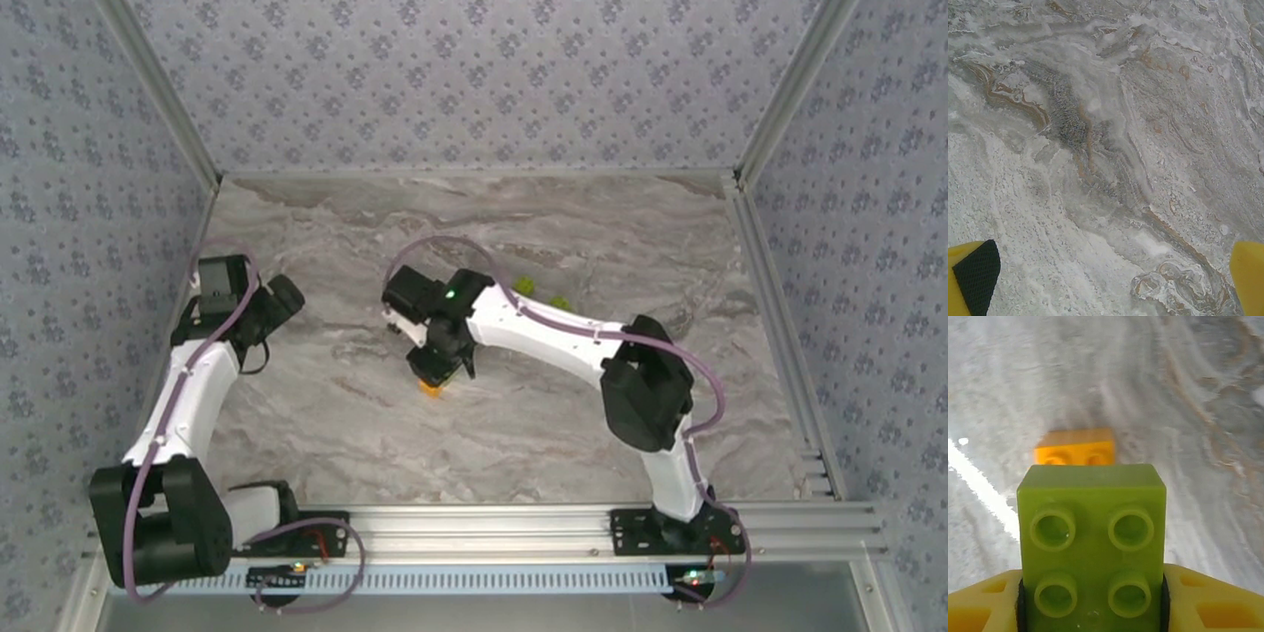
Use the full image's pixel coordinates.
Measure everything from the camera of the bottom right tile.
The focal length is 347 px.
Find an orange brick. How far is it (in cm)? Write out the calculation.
Pixel: (1074, 447)
Endpoints: (1036, 446), (1114, 446)
Span in pixels = 1114 - 1036 = 78 px
Physical span: about 3.2 cm
Depth = focal length * physical span / span in pixels = 347 * 3.2 / 78 = 14.2 cm
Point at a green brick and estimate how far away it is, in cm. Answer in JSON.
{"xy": [1092, 533], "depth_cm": 7.6}
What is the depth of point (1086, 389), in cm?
17.0
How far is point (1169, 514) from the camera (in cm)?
18.2
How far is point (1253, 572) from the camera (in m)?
0.188
